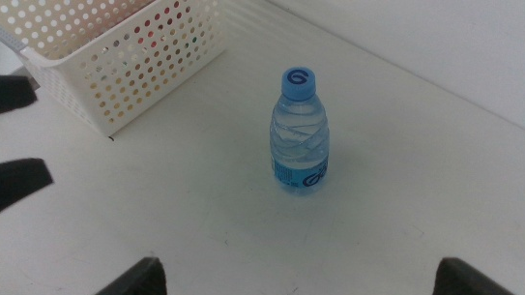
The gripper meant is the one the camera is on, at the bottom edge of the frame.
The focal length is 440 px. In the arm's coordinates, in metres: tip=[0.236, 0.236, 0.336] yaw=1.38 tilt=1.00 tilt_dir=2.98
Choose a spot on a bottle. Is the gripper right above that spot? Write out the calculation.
Bottle: pixel (302, 131)
Where the gripper would land: below the image
Gap right in the image ≈ 0.011 m
Gap up in the image ≈ 0.254 m
Image right, in the arm's axes = (cos(yaw), sin(yaw)) = (cos(1.38), sin(1.38)) = (0.190, 0.982)
Image up, in the arm's axes = (-sin(yaw), cos(yaw)) = (-0.982, 0.190)
Move = gap right × image right + gap up × image up = 0.011 × (0.190, 0.982) + 0.254 × (-0.982, 0.190) = (-0.247, 0.059) m
New position = tip + move = (0.236, 0.236) + (-0.247, 0.059) = (-0.011, 0.295) m
Length of the move = √((-0.247)² + 0.059²) = 0.254 m
Lined up (within 0.02 m)? 0.254 ≥ 0.02, so no
